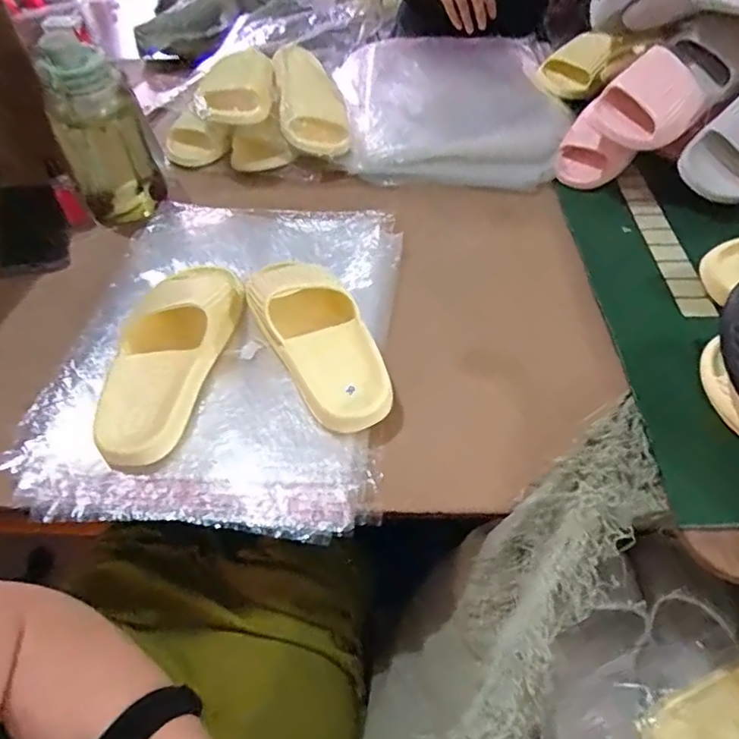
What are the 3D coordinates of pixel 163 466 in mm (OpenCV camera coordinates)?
(-190, 90, 531)

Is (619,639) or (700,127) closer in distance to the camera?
(619,639)

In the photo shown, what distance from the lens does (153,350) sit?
599 millimetres

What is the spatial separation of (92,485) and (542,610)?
39.8 centimetres

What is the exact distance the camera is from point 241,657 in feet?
1.827

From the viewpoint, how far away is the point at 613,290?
2.371 feet

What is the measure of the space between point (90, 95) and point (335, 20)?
467 millimetres

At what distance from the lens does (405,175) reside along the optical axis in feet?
2.645

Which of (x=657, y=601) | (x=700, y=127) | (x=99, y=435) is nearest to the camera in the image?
(x=99, y=435)

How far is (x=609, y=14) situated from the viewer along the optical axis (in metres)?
0.798

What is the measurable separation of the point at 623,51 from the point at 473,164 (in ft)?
1.070

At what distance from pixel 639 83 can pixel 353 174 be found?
1.268ft

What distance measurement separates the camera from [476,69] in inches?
37.35

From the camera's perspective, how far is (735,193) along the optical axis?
0.732 metres

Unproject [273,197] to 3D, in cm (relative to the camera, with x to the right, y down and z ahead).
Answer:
(-14.0, -25.1, 84.3)

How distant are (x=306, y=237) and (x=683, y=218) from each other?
505mm

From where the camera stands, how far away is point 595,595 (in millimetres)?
465

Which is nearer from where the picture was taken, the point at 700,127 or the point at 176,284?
the point at 176,284

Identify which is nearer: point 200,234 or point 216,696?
point 216,696

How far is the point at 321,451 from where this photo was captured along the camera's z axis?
1.741 feet

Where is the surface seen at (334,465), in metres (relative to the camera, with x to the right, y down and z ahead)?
(-0.031, 0.087, 0.522)

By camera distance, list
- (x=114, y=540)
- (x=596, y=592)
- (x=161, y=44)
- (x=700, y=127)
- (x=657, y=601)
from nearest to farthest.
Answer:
(x=596, y=592), (x=657, y=601), (x=114, y=540), (x=700, y=127), (x=161, y=44)

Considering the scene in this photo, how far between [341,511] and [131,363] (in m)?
0.274
